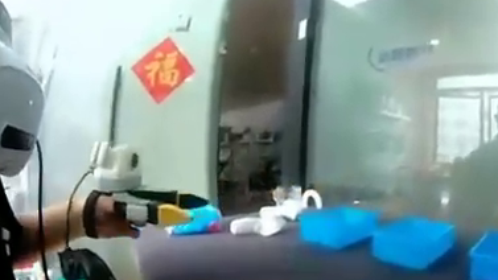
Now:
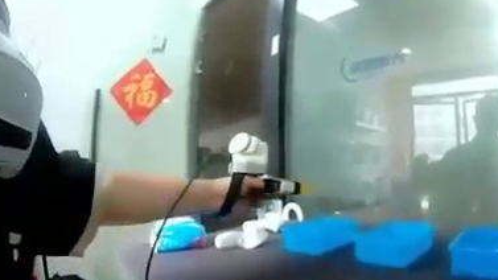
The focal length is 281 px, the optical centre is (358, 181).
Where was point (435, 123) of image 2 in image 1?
[459, 117]
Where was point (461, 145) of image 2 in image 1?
[484, 143]
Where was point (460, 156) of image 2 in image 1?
[483, 155]
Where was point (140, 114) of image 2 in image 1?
[162, 92]
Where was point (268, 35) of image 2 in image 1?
[296, 18]
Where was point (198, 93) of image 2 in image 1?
[222, 73]
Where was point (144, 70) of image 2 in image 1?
[167, 49]
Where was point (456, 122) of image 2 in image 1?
[480, 117]
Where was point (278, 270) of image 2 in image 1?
[292, 260]
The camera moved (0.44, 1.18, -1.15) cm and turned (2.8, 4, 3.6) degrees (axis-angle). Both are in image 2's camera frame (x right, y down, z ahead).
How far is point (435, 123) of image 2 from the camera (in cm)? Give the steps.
In image 1: (459, 117)
Lens distortion: too large to triangulate
Estimated depth ~ 76.1 cm
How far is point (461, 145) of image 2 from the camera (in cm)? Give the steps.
In image 1: (484, 143)
Lens distortion: too large to triangulate
Estimated depth ~ 72.5 cm
